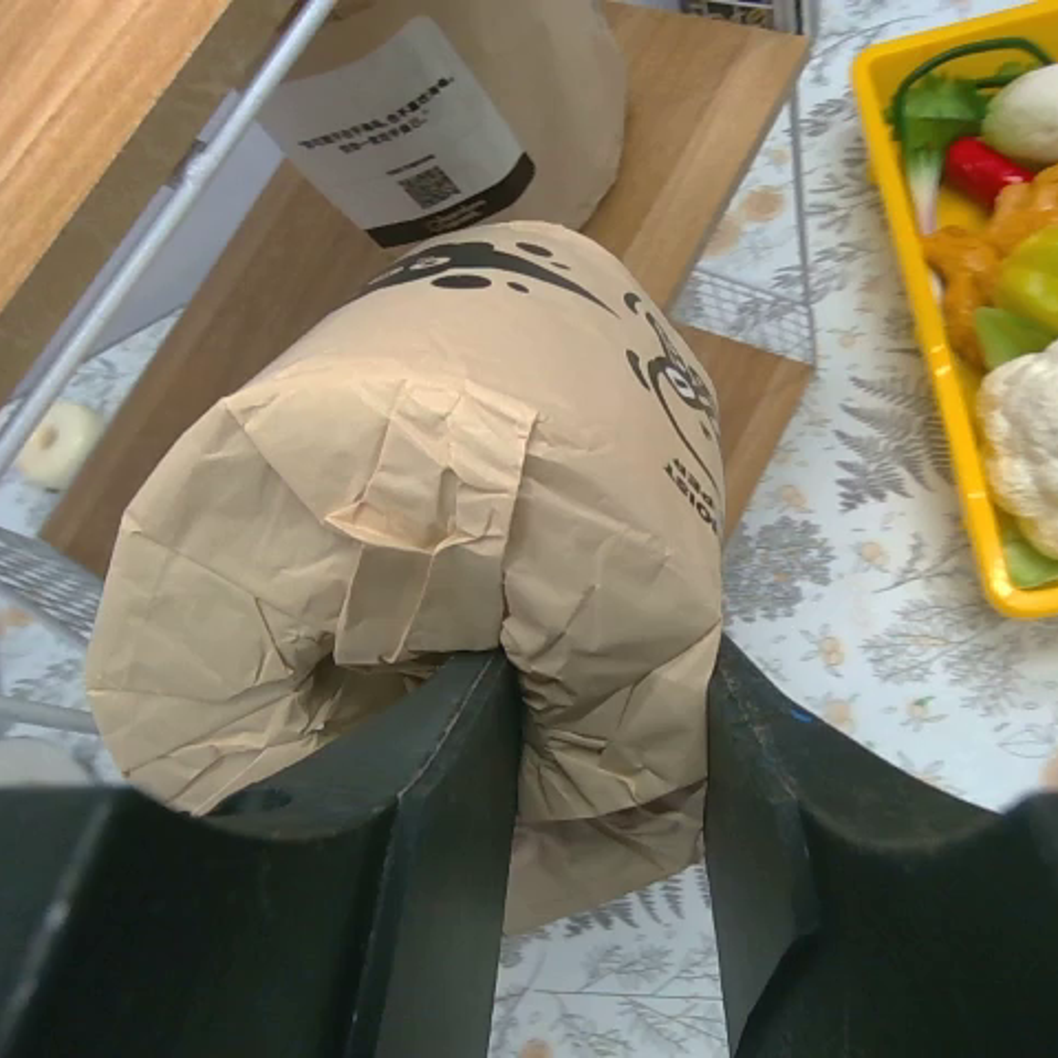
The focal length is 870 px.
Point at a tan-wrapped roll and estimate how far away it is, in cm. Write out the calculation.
Location: (472, 463)
Opposite edges: (175, 446), (716, 643)
Apparent span = √((716 - 175)² + (643 - 446)²) = 576 px
Real span ≈ 7.6 cm
Distance from the camera = focal length · real span / apparent span = 870 · 7.6 / 576 = 11.5 cm
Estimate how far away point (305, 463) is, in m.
0.108
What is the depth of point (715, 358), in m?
0.549
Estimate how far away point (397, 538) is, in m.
0.109
